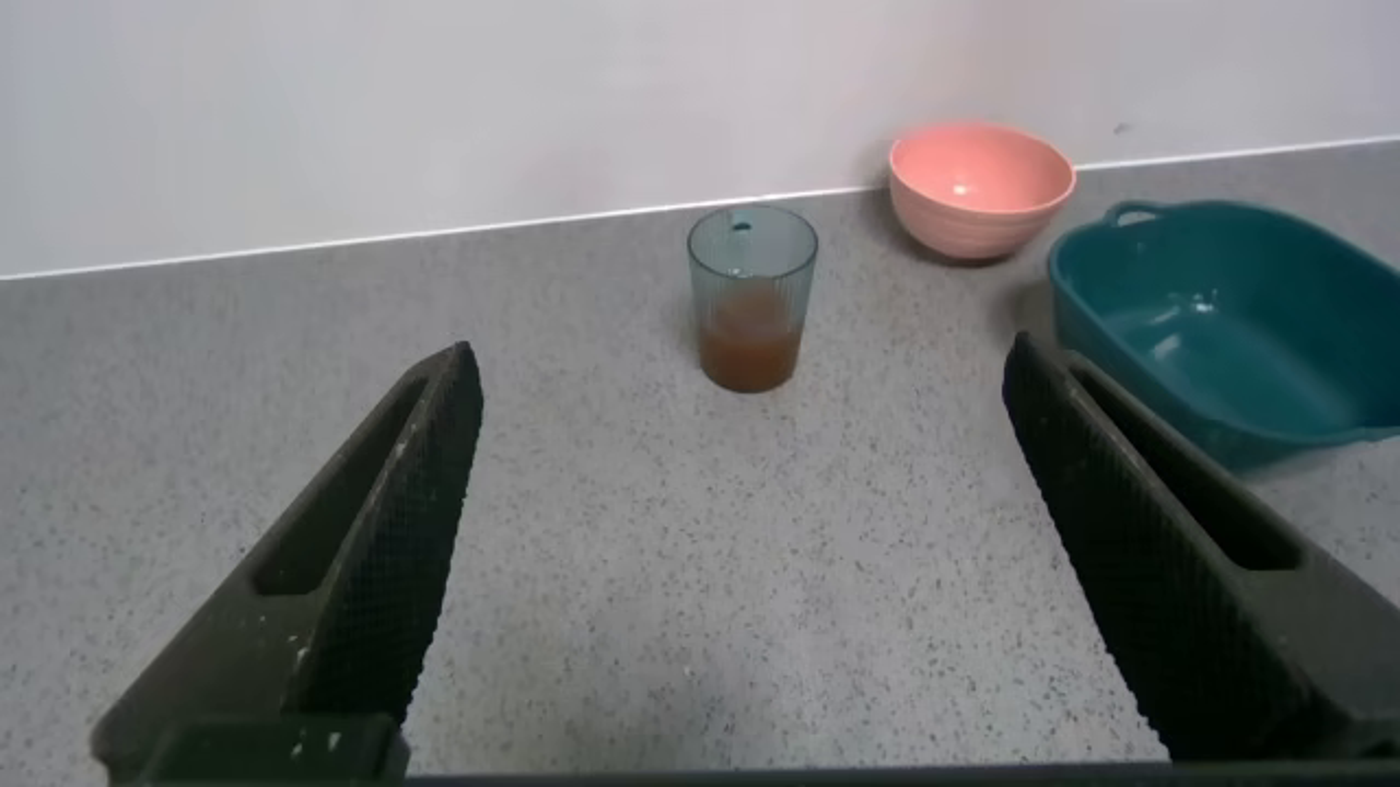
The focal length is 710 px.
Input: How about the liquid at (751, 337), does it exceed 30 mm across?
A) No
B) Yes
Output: B
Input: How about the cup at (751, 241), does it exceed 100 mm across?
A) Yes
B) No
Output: B
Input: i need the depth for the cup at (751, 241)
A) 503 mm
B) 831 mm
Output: A
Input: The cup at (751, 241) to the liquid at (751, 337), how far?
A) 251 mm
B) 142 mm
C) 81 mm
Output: C
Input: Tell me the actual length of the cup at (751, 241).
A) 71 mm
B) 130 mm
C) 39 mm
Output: B
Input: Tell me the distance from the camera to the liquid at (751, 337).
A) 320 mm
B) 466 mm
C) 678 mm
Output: B
